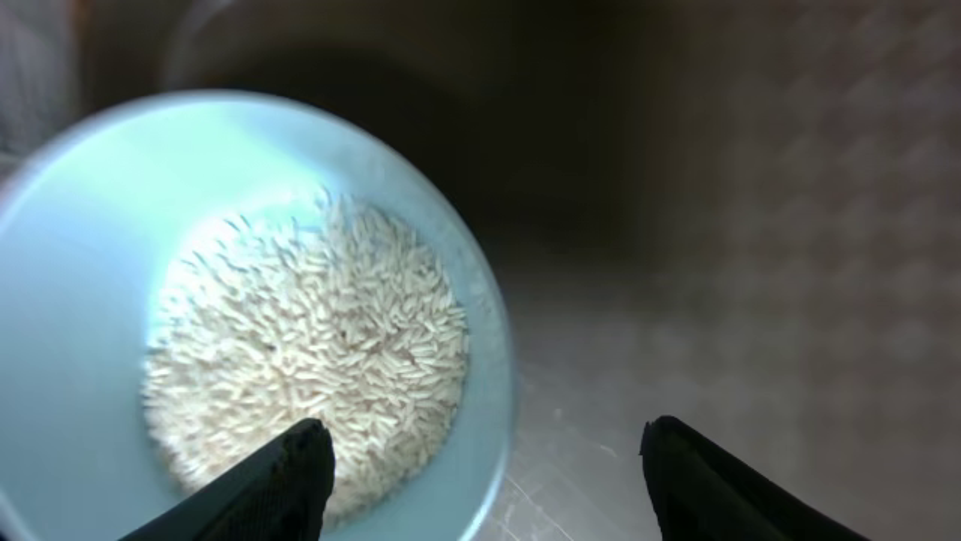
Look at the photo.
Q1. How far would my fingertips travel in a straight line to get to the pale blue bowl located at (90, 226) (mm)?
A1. Approximately 103 millimeters.

